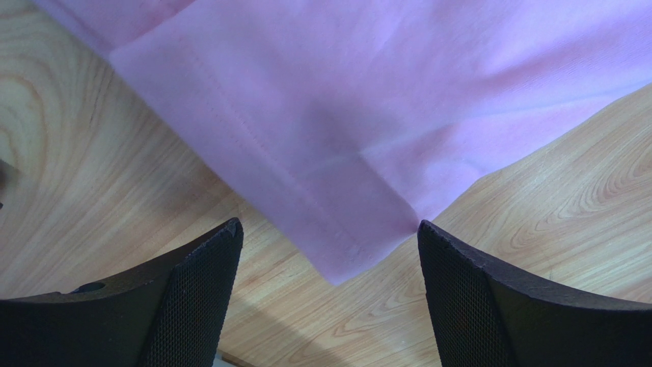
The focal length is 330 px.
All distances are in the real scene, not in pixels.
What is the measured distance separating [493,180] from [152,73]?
0.155 m

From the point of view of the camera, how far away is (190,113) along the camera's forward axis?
0.122 metres

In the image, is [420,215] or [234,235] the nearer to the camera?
[234,235]

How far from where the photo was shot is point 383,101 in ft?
0.418

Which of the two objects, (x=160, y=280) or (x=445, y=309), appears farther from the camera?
(x=445, y=309)

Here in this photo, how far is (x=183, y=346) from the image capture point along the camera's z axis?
91mm

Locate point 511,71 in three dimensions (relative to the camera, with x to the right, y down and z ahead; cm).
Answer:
(6.9, -4.4, 12.6)

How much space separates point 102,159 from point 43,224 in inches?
1.84

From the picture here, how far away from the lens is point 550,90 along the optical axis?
0.133 m

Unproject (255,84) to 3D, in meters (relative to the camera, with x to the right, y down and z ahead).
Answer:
(-0.027, -0.037, 0.120)

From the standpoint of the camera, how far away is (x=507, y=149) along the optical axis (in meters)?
0.148

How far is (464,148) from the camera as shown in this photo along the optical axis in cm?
14.3

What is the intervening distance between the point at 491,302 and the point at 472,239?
11.5 cm

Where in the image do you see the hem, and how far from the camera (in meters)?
(291, 190), 0.148 meters

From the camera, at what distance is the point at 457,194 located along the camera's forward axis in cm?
16.1

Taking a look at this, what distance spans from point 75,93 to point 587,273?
0.303 metres

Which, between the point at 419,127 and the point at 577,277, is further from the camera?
the point at 577,277

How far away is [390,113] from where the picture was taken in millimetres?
130
